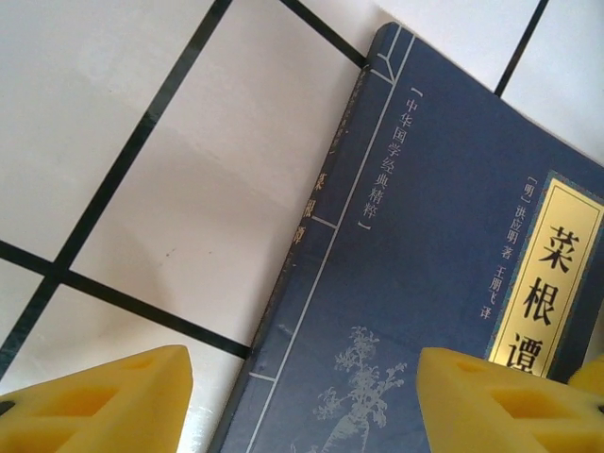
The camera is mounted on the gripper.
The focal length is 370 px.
Q1. How far away from the viewer does the book near (x=425, y=236) sit? Round it. Don't use digits.
A1. thirteen centimetres

Q2. Looking at this photo, what's the depth of pixel (x=129, y=236)? Round it. Don't use digits.
A2. ten centimetres

Q3. How far does the book near (x=425, y=236) sit from pixel (x=129, y=236)? Round it. Don't use digits.
A3. nine centimetres

Q4. Find the real distance, not the image one, between pixel (x=142, y=431) and pixel (x=24, y=114). Round it. Don't use digits.
A4. eight centimetres

